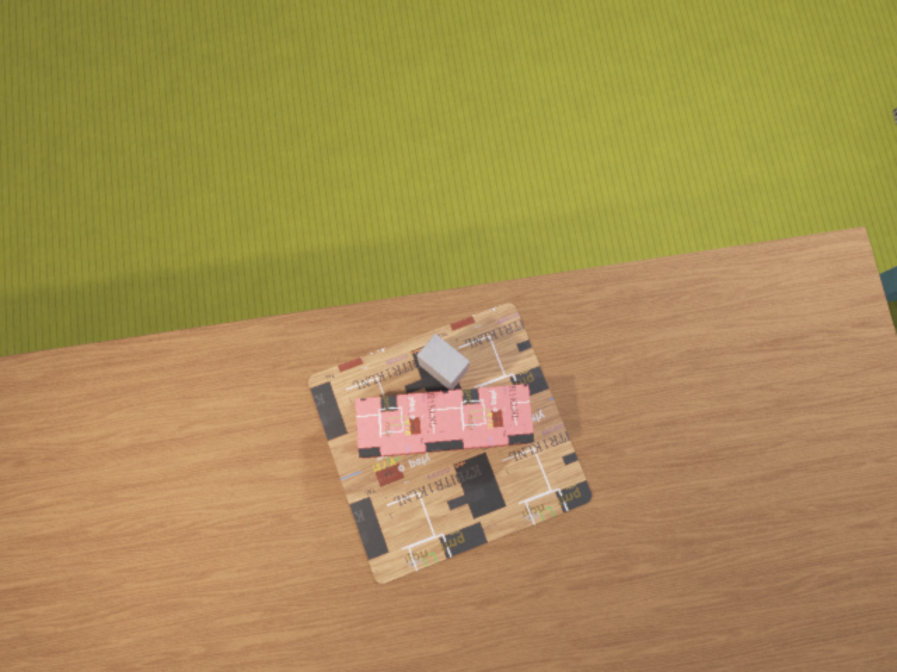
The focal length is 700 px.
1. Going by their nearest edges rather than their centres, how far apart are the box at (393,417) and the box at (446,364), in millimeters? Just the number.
7
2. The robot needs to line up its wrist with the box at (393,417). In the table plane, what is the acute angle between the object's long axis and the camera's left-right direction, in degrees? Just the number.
5
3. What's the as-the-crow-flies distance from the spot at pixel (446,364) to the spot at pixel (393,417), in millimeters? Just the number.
105
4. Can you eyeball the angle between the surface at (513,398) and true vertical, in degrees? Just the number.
90
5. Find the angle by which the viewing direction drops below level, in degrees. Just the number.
79
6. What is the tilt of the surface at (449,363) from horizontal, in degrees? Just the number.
0
